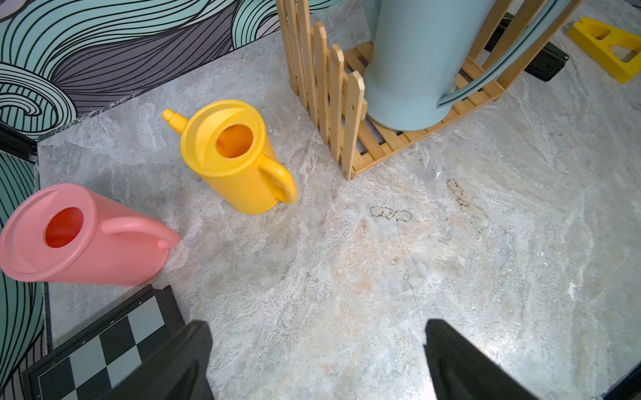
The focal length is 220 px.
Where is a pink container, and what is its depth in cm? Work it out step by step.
Location: (79, 235)
Edge pixels: (88, 284), (92, 191)
Size in pixels = √((92 - 88)² + (284 - 191)²) = 93 px
True size ≈ 9.6 cm
Depth = focal length × true size / size in pixels = 220 × 9.6 / 93 = 22.7 cm
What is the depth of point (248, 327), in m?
0.286
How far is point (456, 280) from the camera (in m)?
0.289
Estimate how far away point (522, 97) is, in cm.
37.4
